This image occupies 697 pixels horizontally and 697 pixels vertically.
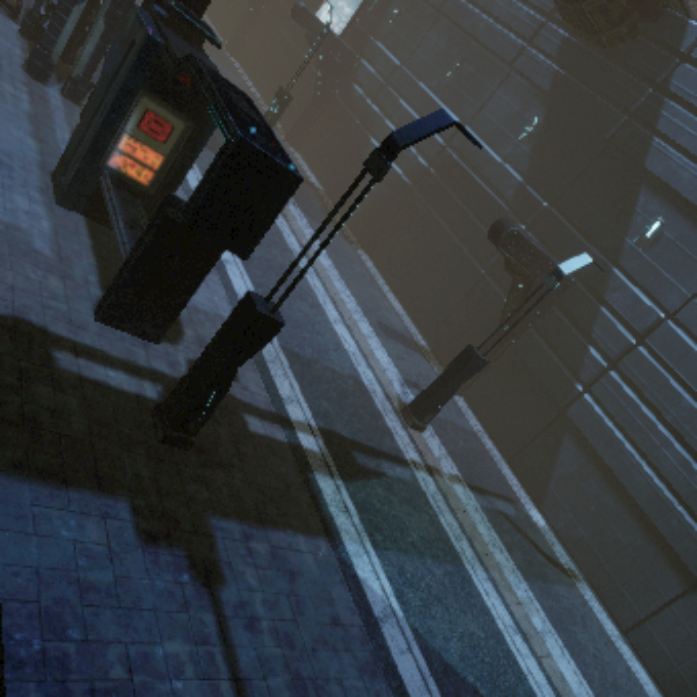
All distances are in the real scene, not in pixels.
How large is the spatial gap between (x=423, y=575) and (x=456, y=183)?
57.3 feet

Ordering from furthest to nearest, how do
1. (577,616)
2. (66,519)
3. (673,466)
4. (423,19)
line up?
(423,19), (673,466), (577,616), (66,519)

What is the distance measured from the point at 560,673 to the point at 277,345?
29.6ft

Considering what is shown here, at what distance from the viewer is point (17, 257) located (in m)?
10.7

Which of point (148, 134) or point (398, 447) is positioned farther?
point (398, 447)

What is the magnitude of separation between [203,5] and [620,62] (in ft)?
46.2

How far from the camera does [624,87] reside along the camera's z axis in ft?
70.8

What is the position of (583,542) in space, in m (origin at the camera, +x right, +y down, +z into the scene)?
(6.41, 5.33, 17.07)

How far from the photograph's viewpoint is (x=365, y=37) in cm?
3326

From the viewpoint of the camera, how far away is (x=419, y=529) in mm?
12512

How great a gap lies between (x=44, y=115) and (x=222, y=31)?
33864 mm

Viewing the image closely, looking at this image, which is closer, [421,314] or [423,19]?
[421,314]

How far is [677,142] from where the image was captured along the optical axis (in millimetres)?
19519

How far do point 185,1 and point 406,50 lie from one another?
19.1 metres

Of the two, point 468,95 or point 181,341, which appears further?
point 468,95

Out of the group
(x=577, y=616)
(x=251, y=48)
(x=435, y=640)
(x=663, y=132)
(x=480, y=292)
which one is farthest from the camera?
(x=251, y=48)

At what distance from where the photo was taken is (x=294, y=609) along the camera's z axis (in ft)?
27.4

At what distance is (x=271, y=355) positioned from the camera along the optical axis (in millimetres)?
14169

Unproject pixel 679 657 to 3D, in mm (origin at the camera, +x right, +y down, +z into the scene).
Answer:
(7888, 7336, 14343)

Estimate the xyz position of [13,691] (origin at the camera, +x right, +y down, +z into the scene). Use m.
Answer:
(-2.90, 2.97, 5.26)

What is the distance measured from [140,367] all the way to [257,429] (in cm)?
220

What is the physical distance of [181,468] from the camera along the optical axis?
9.19m

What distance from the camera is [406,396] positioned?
18.0 meters
